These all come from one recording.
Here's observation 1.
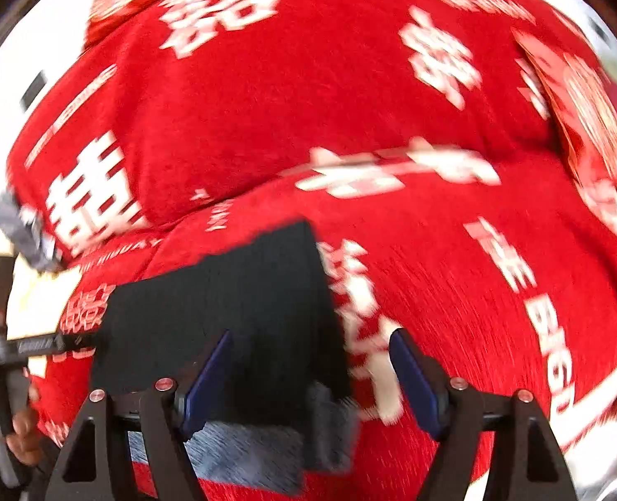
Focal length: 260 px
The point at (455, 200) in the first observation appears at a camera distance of 0.322 m.
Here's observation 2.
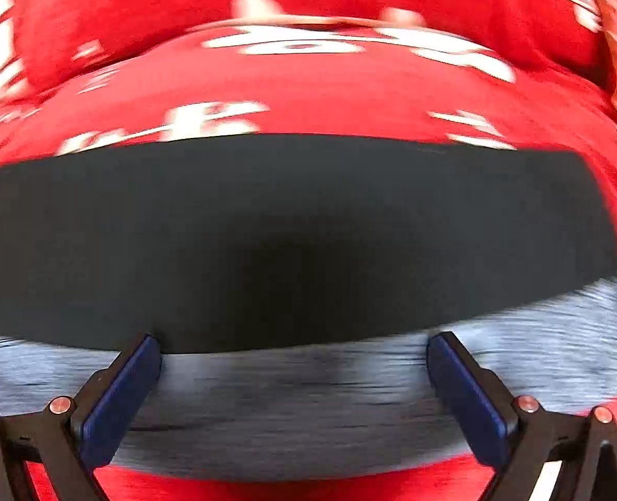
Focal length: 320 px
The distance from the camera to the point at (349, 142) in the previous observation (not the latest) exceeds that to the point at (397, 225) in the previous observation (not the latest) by 0.136 m.
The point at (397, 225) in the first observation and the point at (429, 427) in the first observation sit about 0.270 m from each other.
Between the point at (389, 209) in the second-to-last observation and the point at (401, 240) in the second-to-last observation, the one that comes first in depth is the point at (401, 240) in the second-to-last observation.
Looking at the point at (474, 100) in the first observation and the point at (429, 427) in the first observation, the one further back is the point at (474, 100) in the first observation.
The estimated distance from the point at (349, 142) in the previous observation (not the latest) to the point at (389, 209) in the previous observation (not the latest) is 0.184 m.
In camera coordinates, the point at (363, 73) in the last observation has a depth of 0.269 m.
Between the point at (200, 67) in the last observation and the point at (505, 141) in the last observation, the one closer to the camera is the point at (505, 141) in the last observation.
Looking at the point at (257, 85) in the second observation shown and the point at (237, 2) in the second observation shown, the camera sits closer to the point at (257, 85) in the second observation shown.
